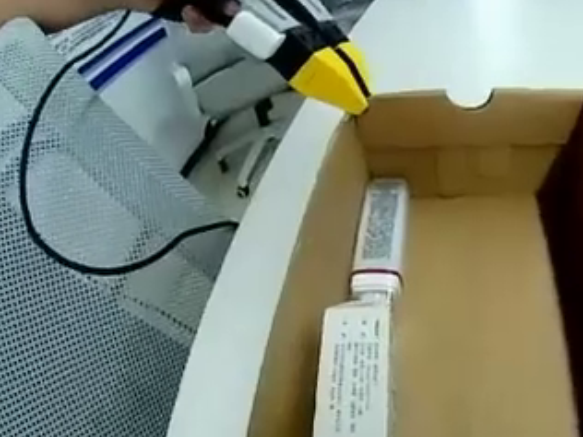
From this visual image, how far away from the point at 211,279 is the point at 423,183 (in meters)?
0.182

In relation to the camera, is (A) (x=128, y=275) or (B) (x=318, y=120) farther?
(B) (x=318, y=120)

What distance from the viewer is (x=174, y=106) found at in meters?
1.919

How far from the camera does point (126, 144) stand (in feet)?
0.910

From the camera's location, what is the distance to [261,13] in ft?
0.663

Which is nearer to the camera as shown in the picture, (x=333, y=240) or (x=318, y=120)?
(x=333, y=240)

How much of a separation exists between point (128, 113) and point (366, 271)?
1752 mm

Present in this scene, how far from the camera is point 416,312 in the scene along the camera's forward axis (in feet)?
0.696

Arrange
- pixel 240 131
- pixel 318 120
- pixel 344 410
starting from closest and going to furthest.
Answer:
pixel 344 410, pixel 318 120, pixel 240 131

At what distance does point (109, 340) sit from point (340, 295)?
0.547 ft

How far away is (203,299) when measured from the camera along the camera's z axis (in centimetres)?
30.5

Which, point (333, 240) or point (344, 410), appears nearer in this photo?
point (344, 410)

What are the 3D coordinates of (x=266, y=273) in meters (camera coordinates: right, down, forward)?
(-0.018, 0.039, 0.280)

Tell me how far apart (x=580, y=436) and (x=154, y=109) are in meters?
1.978

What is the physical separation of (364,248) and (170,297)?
0.509ft

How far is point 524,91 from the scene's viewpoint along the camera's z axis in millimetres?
197

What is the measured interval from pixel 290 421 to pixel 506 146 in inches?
8.23

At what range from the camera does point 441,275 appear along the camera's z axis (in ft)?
0.733

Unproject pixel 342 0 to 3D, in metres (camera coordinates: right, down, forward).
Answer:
(0.256, -1.640, 2.605)

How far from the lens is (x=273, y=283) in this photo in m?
0.271

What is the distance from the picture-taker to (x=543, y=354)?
6.46 inches

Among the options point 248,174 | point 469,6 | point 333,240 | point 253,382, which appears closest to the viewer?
point 333,240

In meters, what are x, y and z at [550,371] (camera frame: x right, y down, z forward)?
(0.130, 0.079, 0.156)
